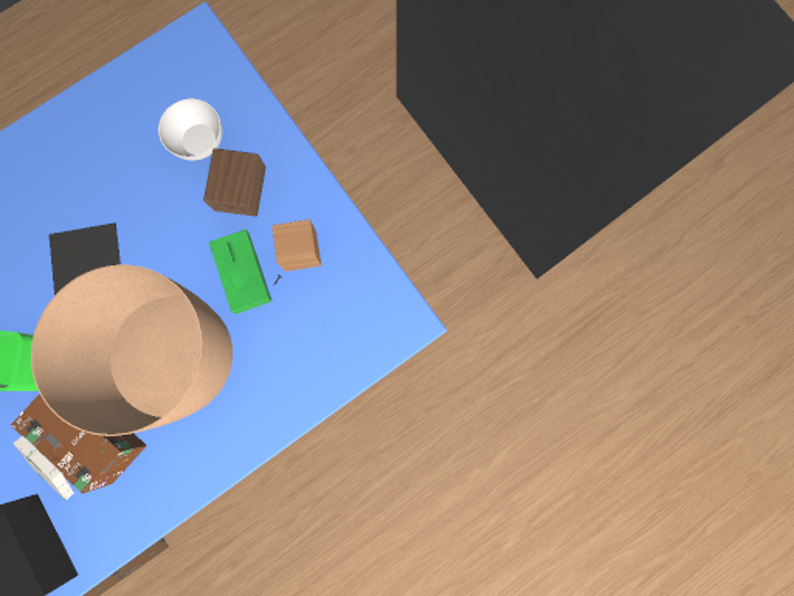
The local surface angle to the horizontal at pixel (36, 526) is 90°.
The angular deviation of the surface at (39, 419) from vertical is 90°.
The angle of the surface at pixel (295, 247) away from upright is 90°.
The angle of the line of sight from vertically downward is 9°.
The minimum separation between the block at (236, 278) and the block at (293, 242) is 3 cm.
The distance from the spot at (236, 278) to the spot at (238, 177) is 13 cm.
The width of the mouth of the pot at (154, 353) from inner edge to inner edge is 18 cm.
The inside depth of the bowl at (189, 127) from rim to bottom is 4 cm.
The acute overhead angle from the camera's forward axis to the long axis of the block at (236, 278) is 21°.
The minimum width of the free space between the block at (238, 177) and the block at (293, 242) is 5 cm.
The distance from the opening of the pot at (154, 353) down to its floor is 16 cm.
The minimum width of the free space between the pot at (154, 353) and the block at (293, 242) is 10 cm.
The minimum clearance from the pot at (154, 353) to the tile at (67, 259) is 4 cm.
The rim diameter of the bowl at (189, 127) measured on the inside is 8 cm.
